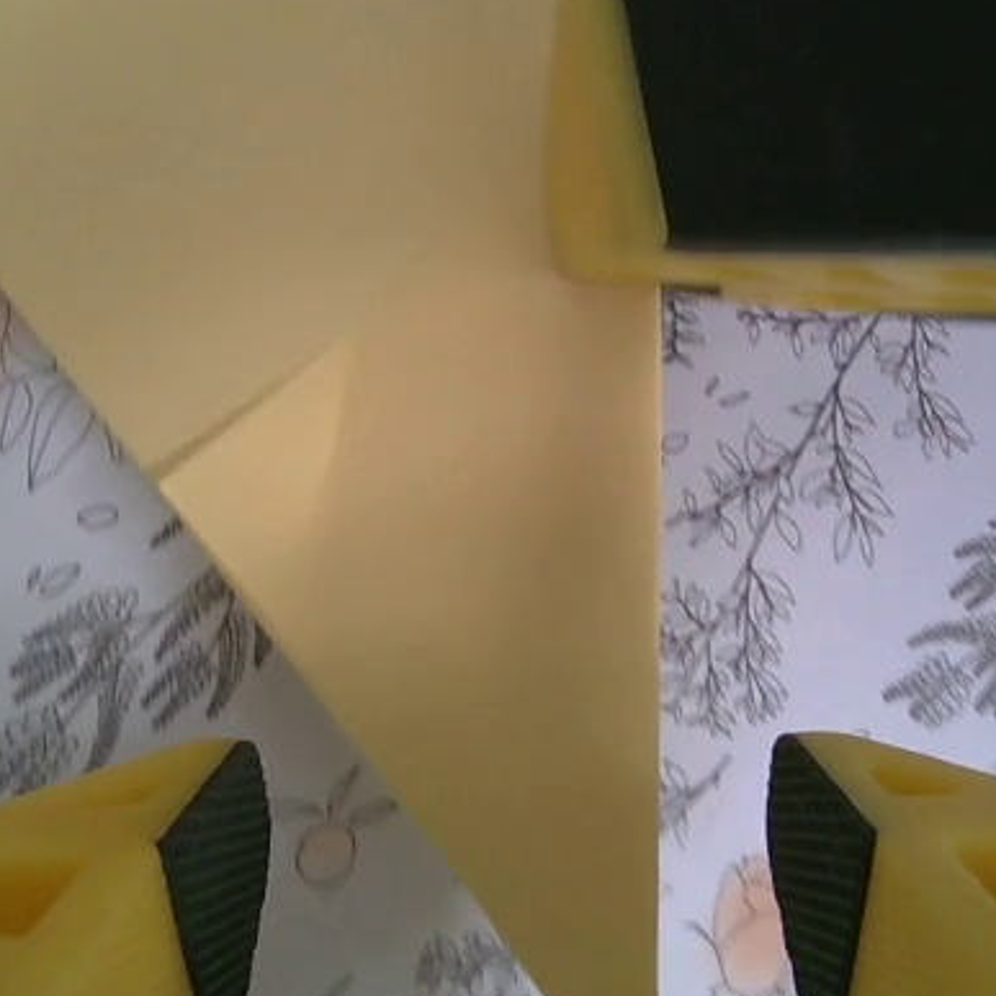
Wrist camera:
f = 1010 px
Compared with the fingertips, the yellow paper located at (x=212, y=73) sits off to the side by 0.05m to the left.
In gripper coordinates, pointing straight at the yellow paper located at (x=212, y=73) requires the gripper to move up.
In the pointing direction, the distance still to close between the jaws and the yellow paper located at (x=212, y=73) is 0.09m.
